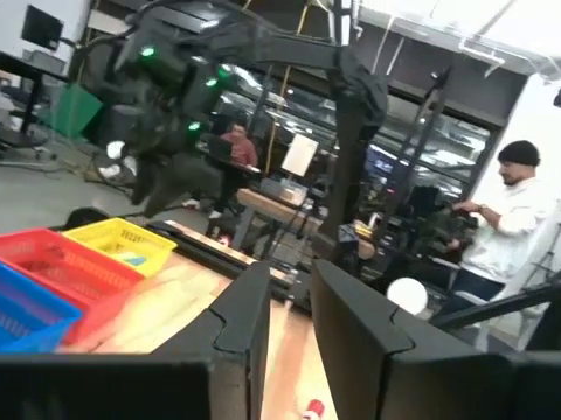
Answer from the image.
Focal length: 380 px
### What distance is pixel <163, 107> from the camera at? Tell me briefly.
Maybe 1.5 feet.

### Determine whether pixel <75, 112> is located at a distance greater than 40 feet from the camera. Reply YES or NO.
NO

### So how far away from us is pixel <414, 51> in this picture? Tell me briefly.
The camera is 14.2 feet from pixel <414, 51>.

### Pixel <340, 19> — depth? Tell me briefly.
That's 11.1 feet.

